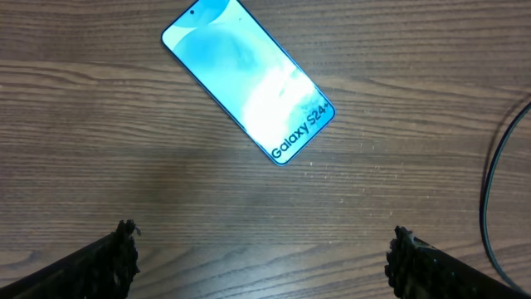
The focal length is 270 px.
Is the phone at (246, 71) still farther away than 96 mm along the line the tool tip is pointing? True or false?
=> true
How far sideways must you move the gripper to be aligned with the phone at (246, 71)? (Unit: mm) Leave out the unit. Positive means right.
=> -18
